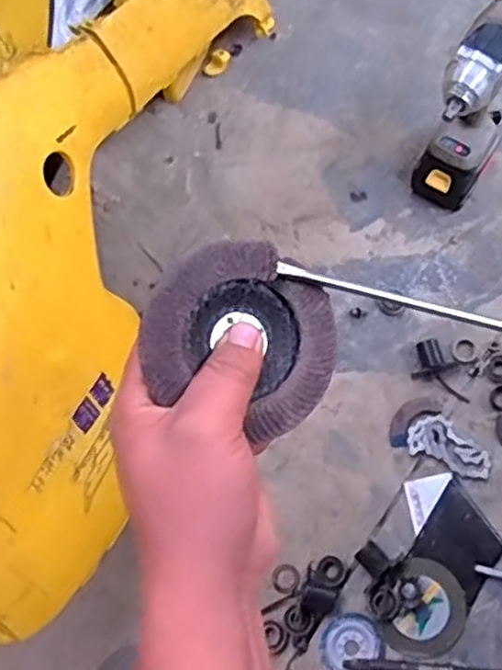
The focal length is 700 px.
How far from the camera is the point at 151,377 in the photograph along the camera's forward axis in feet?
1.04

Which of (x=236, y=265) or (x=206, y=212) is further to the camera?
(x=206, y=212)

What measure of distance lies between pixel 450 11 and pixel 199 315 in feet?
2.97

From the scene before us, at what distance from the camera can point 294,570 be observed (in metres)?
0.83

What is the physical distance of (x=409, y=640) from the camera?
77.6 cm

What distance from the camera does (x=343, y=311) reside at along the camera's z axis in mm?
899

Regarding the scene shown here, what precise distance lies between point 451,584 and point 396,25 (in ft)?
2.59

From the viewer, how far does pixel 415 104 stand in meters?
0.97

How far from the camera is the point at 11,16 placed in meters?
0.66

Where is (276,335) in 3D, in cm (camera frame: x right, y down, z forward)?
(1.3, 0.0, 34.2)

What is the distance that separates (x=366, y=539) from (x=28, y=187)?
0.53 meters

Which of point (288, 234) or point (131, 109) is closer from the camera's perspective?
point (131, 109)

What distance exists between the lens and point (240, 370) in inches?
12.42

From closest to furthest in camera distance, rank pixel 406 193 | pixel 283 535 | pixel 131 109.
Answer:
pixel 131 109 → pixel 283 535 → pixel 406 193

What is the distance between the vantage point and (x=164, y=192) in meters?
1.00

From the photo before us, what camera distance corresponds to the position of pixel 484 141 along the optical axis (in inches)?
33.80

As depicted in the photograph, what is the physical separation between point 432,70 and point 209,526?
89.8cm

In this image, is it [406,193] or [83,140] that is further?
[406,193]

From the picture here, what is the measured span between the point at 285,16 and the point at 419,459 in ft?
2.27

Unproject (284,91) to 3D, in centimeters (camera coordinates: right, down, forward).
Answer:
(5.1, -36.0, 102.0)

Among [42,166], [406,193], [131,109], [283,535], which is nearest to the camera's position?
[42,166]

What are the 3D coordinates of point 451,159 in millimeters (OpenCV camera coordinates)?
(254, -221, 851)

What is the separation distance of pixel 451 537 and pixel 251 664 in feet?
1.88
